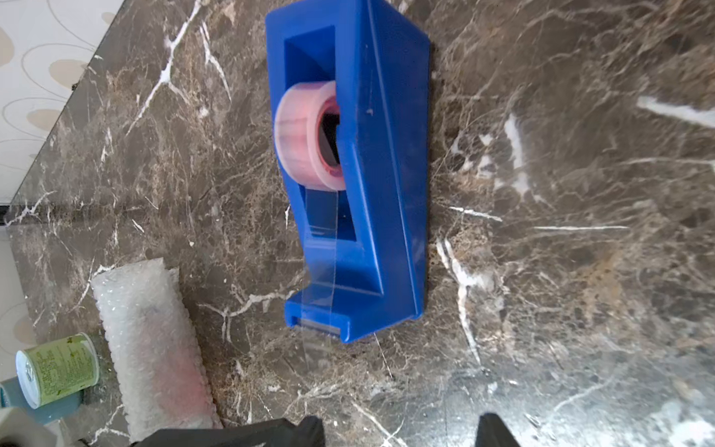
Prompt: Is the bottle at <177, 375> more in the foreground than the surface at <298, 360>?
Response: No.

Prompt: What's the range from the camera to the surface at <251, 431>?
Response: About 7.3 inches.

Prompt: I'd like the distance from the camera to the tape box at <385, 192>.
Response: That's 6.3 inches.

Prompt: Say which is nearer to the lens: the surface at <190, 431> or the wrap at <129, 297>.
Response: It's the surface at <190, 431>.

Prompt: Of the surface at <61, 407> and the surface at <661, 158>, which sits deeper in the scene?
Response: The surface at <61, 407> is deeper.

